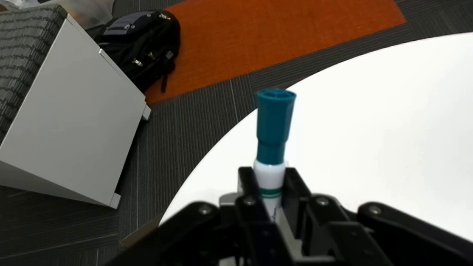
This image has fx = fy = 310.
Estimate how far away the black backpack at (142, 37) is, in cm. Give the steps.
Real size ≈ 32.9 cm
Opposite edges: (123, 16), (173, 70)
Size in pixels = sqrt((173 - 123)^2 + (70 - 16)^2) = 74 px
Depth = focal length * real size / size in pixels = 310 * 32.9 / 74 = 137.8 cm
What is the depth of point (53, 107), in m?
0.873
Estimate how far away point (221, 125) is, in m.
1.179
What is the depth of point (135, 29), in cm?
129.3
